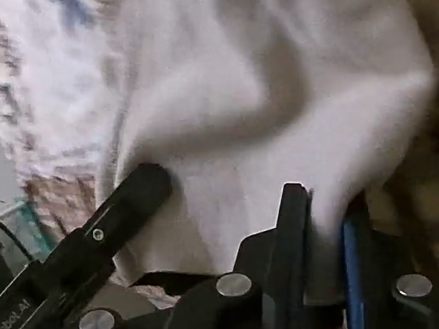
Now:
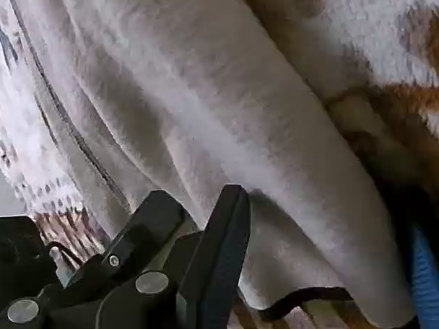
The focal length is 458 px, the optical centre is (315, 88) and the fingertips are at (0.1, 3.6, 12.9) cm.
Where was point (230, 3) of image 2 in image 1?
[408, 21]
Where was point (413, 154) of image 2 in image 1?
out of view
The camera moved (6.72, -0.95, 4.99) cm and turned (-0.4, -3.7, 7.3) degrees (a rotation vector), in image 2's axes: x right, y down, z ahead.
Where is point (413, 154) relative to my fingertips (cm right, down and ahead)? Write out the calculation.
In image 1: out of view, so can't triangulate
Depth by eye: about 11.0 cm
Right of the camera = (x - centre x) * depth / focal length = (413 - 315) * 11.0 / 458 = 2.4 cm
Down from the camera = (y - centre y) * depth / focal length = (154 - 88) * 11.0 / 458 = 1.6 cm
From the fingertips = (right, down, depth) - fingertips = (2.4, 1.6, 11.0) - (0.1, 3.6, 12.9) = (2.3, -2.0, -1.9) cm
Between the fingers? no
